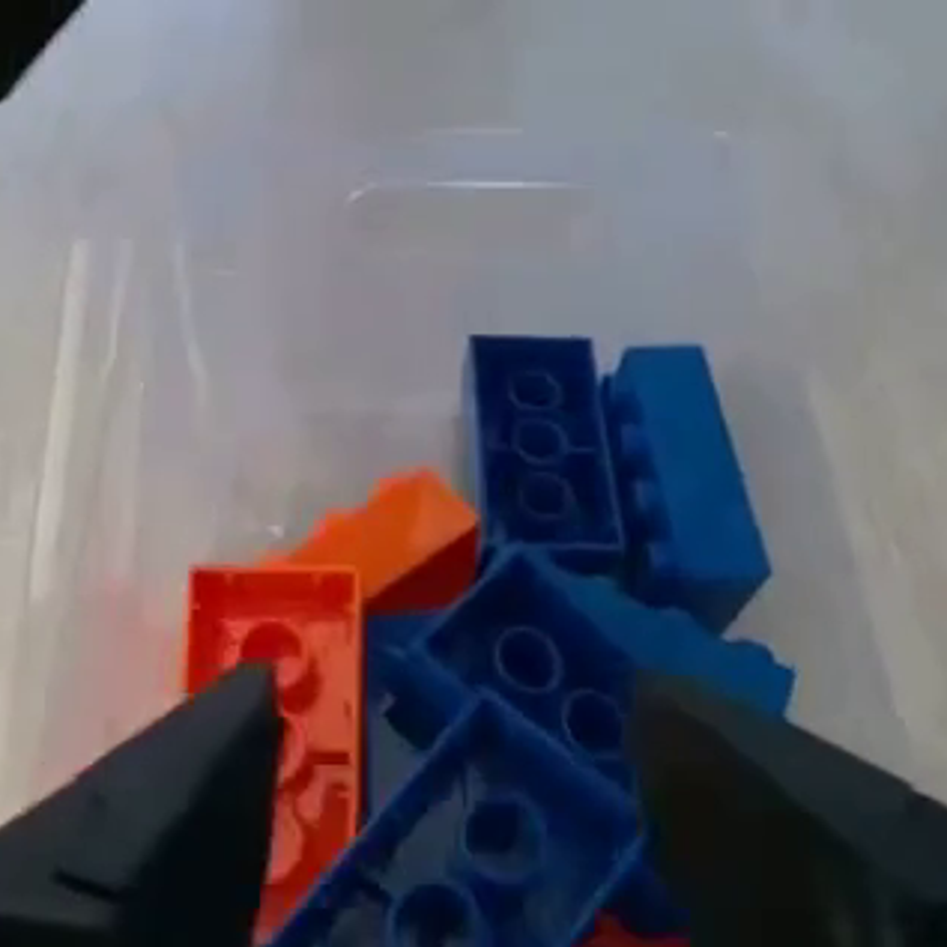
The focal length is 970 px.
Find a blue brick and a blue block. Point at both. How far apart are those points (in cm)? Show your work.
Blue brick: pixel (548, 479), depth ≈ 21.8 cm
Blue block: pixel (700, 563), depth ≈ 19.3 cm
Offset in the image plane ≈ 3.1 cm
Depth offset = 21.8 - 19.3 = 2.5 cm
Distance = sqrt(offset in the image plane^2 + depth offset^2) = sqrt(3.1^2 + 2.5^2) = 4.0 cm
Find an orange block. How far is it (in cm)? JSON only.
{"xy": [276, 613], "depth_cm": 17.5}
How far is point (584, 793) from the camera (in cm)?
14.9
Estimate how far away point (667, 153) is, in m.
0.327
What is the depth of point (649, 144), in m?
0.329
